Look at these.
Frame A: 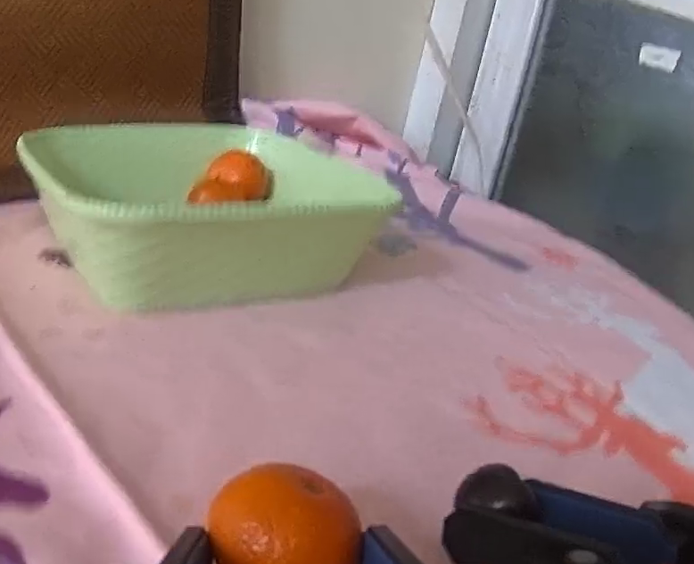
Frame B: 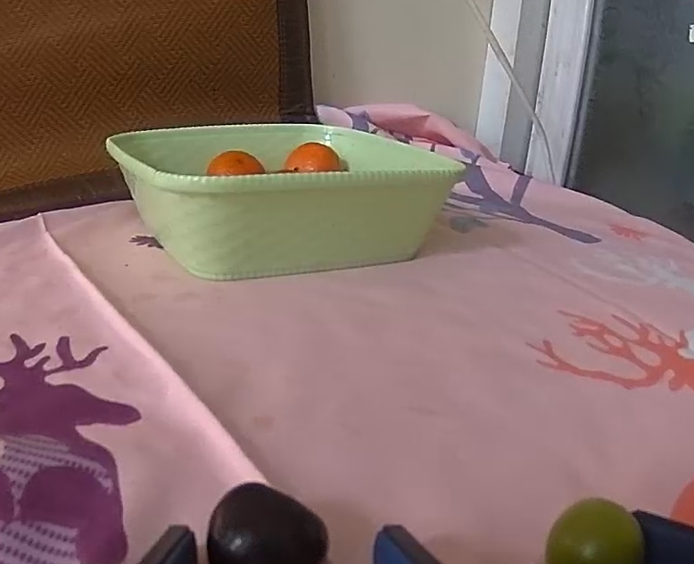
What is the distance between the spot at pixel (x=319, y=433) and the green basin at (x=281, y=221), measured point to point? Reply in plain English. That's roughly 12.6 centimeters.
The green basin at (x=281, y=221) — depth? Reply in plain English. Close to 30.9 centimeters.
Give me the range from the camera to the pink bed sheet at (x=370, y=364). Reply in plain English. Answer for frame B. I'd estimate 25.6 centimeters.
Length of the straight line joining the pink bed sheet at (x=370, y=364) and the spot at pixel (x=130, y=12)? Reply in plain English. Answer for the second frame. I get 39.0 centimeters.
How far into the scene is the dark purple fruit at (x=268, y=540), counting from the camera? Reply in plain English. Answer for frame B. 14.2 centimeters from the camera.
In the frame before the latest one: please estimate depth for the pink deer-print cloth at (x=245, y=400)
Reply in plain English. It's roughly 24.2 centimeters from the lens.
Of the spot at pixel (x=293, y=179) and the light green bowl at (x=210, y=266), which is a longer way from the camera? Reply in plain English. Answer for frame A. The more distant is the spot at pixel (x=293, y=179).
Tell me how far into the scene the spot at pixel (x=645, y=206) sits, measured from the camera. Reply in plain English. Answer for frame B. I'd say 64.8 centimeters.
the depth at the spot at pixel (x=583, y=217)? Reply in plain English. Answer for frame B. The spot at pixel (x=583, y=217) sits about 51.3 centimeters away.
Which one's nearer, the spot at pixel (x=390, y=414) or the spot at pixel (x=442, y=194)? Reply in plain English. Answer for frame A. It looks like the spot at pixel (x=390, y=414) is nearer.
